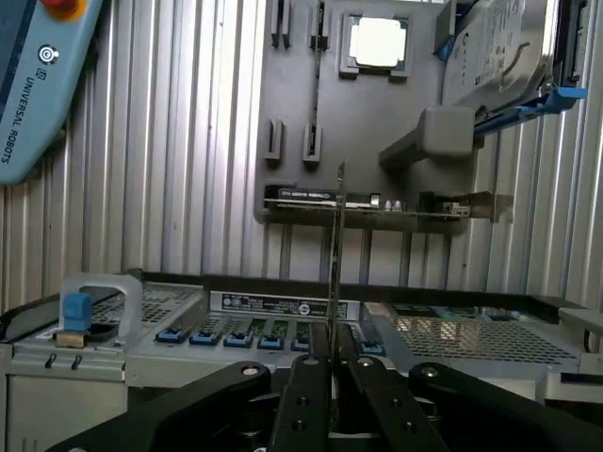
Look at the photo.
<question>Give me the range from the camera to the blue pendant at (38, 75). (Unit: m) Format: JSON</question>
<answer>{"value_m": 0.323}</answer>
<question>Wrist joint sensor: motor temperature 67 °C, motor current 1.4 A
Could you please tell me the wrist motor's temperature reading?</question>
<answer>67 °C</answer>
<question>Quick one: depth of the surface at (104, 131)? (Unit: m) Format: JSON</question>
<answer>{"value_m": 0.361}</answer>
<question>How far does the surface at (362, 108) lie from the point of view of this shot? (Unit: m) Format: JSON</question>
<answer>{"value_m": 0.351}</answer>
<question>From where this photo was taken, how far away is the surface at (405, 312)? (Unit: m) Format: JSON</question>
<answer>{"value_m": 0.324}</answer>
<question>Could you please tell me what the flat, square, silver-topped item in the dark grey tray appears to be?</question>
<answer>It appears to be a computer processor (CPU).</answer>
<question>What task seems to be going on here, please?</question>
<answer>Assembling or servicing a computer server</answer>
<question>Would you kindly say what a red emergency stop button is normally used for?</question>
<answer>Stopping a machine quickly in an emergency</answer>
